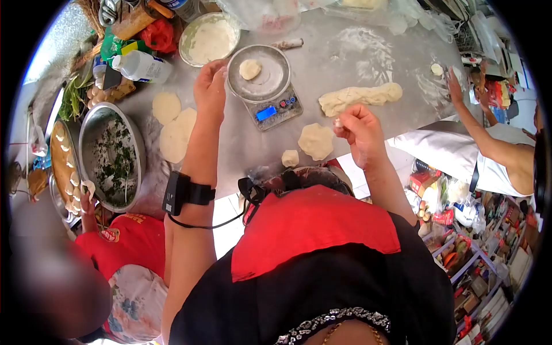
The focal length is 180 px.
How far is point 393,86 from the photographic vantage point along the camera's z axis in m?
0.430

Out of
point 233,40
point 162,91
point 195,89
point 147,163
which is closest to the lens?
point 195,89

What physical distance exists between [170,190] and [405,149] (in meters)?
1.227

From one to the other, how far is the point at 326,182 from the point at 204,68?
1.213 ft

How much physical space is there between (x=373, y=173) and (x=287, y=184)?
0.665ft

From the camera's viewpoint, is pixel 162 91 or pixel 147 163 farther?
pixel 147 163

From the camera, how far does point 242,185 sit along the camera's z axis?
0.458 metres

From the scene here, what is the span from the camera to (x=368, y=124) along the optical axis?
10.02 inches

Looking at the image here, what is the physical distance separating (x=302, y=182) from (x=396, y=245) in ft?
0.891

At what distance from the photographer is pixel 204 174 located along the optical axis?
0.284 m

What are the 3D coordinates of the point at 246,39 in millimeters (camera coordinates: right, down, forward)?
(-94, -400, 407)

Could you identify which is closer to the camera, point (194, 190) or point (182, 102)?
point (194, 190)

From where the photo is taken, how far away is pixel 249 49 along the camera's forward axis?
350 millimetres

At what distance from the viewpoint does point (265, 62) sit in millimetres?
378

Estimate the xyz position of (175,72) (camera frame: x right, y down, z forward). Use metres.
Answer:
(-0.313, -0.308, 0.403)

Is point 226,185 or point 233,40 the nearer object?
point 233,40

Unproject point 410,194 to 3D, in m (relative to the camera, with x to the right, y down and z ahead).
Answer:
(1.404, 0.225, 1.479)

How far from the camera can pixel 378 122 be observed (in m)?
0.258

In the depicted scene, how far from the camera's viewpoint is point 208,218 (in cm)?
31.4

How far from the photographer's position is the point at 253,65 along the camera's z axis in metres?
0.351

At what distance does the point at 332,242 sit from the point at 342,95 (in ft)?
1.380

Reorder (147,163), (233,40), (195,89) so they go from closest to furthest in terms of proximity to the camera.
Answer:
1. (195,89)
2. (233,40)
3. (147,163)

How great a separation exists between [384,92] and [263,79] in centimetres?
36.9
